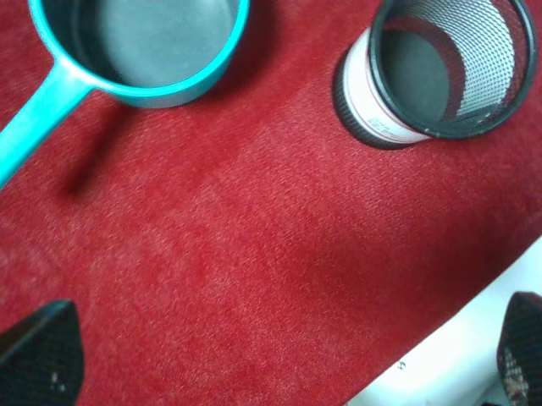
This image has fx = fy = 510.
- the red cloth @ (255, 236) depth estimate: 34.9 cm
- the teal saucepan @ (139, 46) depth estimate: 33.5 cm
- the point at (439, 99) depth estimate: 35.8 cm
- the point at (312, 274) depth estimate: 35.5 cm
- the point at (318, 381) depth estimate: 35.5 cm
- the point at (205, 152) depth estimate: 34.5 cm
